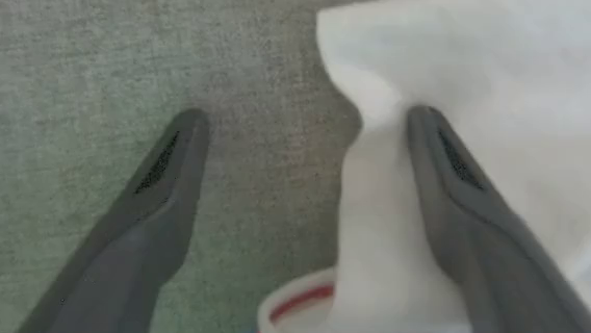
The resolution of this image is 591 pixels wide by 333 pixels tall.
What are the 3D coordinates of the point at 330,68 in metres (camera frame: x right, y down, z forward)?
(0.006, -0.018, 0.091)

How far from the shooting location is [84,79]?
9.0cm

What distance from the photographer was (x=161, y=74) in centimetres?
9.0

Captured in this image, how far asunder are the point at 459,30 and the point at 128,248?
6.9 cm

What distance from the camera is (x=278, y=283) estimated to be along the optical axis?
0.100 meters

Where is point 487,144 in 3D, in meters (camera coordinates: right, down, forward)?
(0.038, -0.005, 0.102)

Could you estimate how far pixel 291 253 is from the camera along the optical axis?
0.099m

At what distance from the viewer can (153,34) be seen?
0.088 m

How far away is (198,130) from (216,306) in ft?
0.115

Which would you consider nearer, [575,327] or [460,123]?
[575,327]

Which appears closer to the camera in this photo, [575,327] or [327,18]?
[575,327]

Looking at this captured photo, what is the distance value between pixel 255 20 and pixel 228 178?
0.030 meters

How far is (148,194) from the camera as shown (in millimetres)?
82

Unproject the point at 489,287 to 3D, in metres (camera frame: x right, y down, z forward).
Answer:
(0.026, 0.016, 0.072)

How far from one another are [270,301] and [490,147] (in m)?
0.053

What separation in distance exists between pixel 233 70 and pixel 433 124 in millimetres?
39

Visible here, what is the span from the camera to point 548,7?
3.62 inches

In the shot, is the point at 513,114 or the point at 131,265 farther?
the point at 513,114

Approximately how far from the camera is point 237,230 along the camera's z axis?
9.7cm

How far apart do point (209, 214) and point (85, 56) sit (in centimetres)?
3.7

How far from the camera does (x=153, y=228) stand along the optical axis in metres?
0.078
